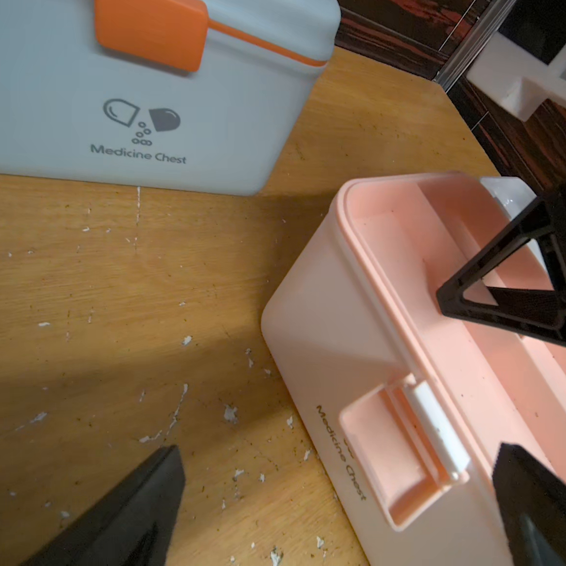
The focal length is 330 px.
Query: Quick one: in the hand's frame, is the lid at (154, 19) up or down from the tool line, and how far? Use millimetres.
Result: The gripper should go 120mm up.
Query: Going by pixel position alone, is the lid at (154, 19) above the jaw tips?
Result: Yes.
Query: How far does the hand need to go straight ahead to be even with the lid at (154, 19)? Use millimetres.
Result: That'd be 123mm.
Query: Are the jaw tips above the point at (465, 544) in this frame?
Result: Yes.
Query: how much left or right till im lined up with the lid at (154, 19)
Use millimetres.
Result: About 82mm to the left, I think.
